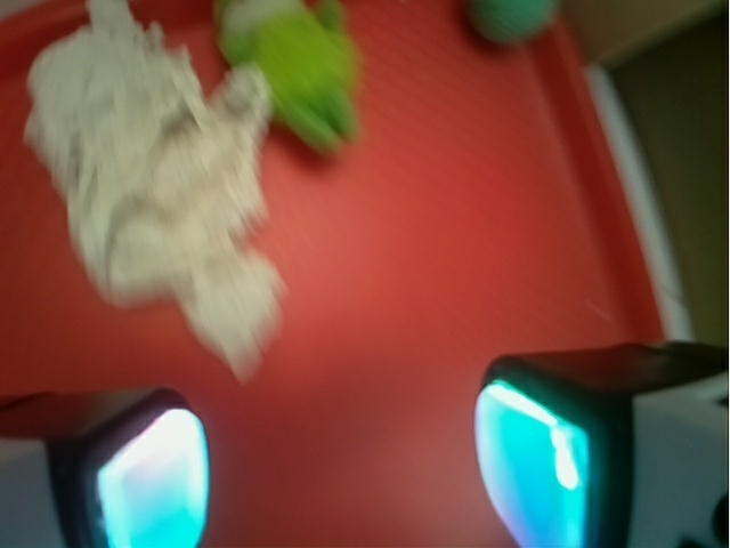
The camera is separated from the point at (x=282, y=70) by 13cm.
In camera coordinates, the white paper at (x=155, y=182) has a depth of 14cm.
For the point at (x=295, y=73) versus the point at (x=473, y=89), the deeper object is the point at (x=473, y=89).
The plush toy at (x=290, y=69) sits 13cm from the camera.
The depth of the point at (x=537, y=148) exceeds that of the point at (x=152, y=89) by 5cm.
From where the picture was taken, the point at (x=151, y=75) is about 14cm away.
